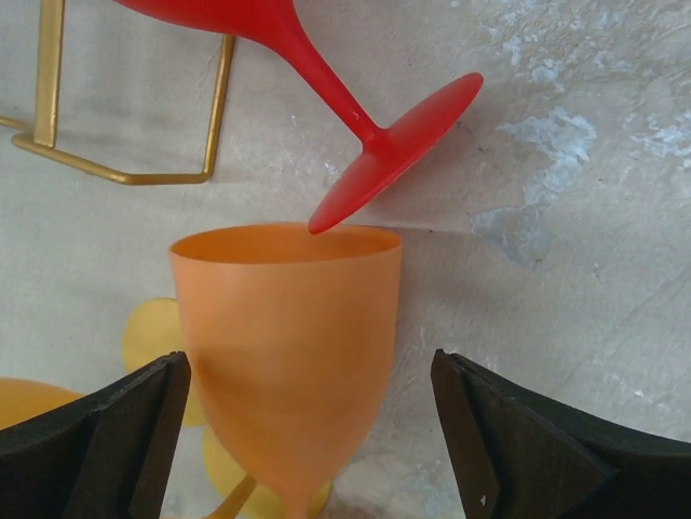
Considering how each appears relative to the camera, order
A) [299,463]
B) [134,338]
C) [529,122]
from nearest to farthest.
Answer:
[299,463], [529,122], [134,338]

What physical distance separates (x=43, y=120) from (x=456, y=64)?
0.567 feet

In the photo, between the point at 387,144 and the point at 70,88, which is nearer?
the point at 387,144

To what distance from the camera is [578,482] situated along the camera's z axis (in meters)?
0.070

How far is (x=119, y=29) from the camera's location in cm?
22.7

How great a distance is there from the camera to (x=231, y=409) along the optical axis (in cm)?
14.6

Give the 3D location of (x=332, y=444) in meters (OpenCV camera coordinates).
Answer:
(-0.005, 0.060, 0.152)

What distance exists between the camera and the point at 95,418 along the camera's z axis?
83mm

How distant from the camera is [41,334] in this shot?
0.950 feet

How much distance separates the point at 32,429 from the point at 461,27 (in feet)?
0.600

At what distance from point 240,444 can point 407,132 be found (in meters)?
0.113

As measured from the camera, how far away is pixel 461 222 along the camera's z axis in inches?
7.58

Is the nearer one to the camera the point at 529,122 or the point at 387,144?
the point at 387,144

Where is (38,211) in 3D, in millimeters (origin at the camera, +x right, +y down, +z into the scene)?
(-185, -29, 269)

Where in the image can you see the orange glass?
(287, 334)

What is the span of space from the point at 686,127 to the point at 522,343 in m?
0.094

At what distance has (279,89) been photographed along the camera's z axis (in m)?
0.207

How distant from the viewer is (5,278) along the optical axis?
0.952ft
